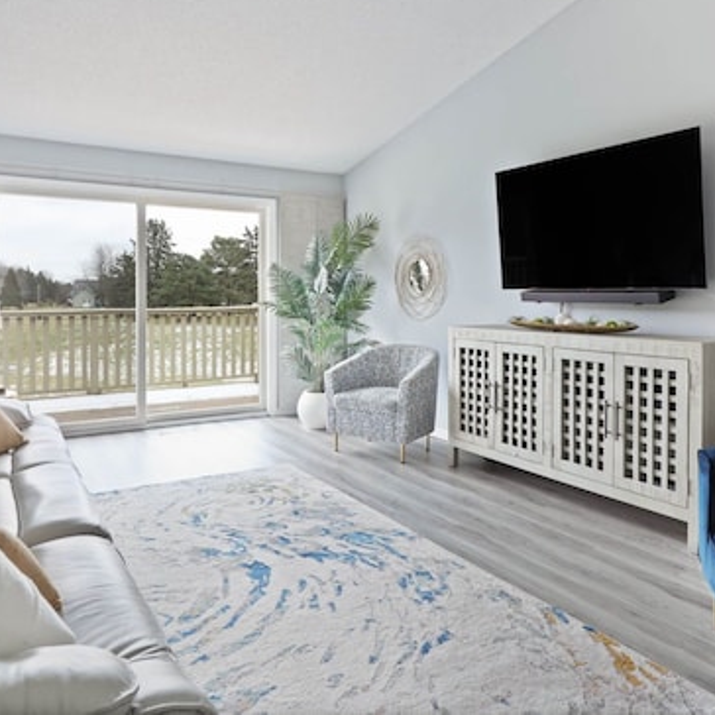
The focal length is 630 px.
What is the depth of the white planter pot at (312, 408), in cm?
505.5
